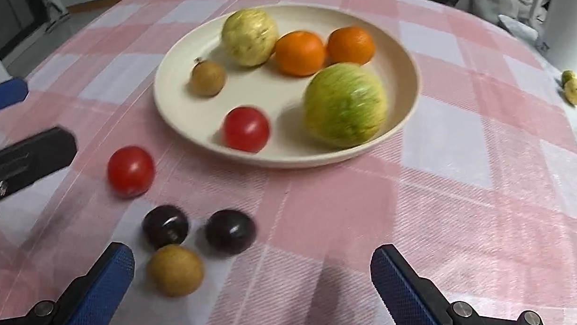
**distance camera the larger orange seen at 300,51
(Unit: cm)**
around 18.2 centimeters

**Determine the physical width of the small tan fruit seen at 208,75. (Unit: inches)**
around 1.0 inches

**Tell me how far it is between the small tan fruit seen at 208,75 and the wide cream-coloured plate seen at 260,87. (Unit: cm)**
around 3.8 centimeters

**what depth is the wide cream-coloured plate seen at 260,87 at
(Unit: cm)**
around 19.5 centimeters

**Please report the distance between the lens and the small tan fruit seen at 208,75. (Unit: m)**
around 0.181 meters

